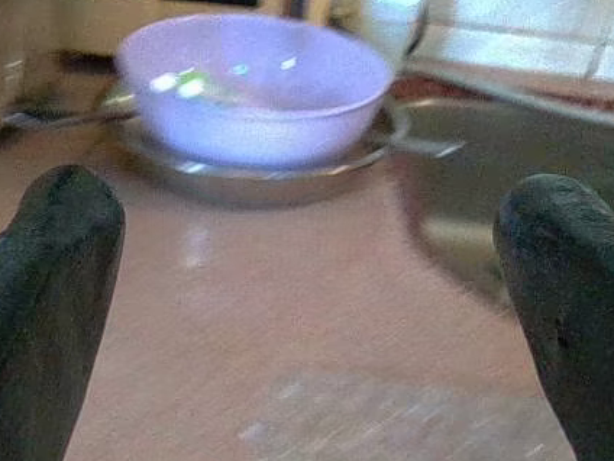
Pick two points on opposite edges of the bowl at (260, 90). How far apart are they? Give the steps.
True size ~ 12.6 cm
Endpoints: (124, 82), (383, 98)
Size in the image = sqrt((383 - 124)**2 + (98 - 82)**2) = 259 px
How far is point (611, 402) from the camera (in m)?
0.07
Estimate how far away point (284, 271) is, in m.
0.26
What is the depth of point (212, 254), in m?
0.27
